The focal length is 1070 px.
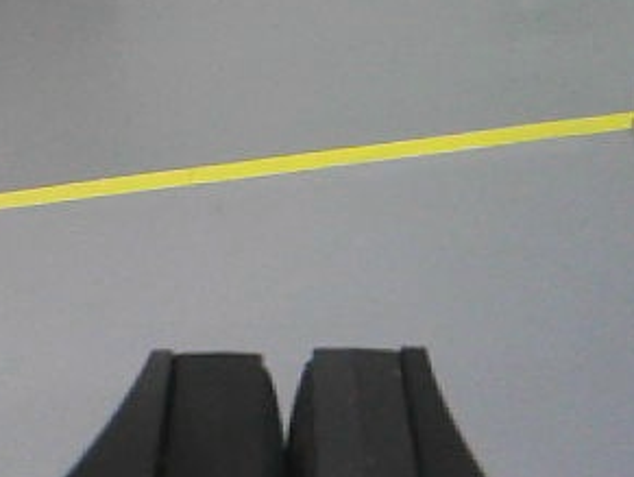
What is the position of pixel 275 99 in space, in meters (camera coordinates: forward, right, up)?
(2.034, -0.079, 0.265)

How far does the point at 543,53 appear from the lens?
2.063 m

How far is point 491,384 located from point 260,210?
1.748 ft

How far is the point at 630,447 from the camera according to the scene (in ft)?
4.136

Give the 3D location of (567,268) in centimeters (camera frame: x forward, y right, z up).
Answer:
(153.1, 35.0, -4.1)

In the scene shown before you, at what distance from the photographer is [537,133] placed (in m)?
1.827

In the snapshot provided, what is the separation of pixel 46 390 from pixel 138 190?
18.74 inches

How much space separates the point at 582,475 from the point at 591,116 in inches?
31.41

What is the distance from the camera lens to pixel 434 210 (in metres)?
1.683

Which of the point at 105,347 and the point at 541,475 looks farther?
the point at 105,347

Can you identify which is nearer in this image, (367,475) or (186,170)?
(367,475)

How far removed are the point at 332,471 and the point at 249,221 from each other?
160.8cm

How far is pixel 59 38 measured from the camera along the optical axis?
237.9cm

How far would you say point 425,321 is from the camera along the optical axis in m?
1.472

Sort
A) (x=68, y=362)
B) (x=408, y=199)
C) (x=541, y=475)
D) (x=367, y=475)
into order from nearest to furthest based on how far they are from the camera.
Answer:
(x=367, y=475) < (x=541, y=475) < (x=68, y=362) < (x=408, y=199)

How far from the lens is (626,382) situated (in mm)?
1345

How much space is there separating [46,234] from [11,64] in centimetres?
70.0

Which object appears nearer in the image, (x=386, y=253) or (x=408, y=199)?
(x=386, y=253)

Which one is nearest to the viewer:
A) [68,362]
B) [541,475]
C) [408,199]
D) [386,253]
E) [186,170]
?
[541,475]

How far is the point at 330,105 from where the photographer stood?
199.5cm

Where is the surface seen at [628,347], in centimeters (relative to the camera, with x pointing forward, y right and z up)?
(139.1, 39.1, -13.6)

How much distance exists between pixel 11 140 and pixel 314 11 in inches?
28.48

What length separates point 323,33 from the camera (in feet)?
7.367
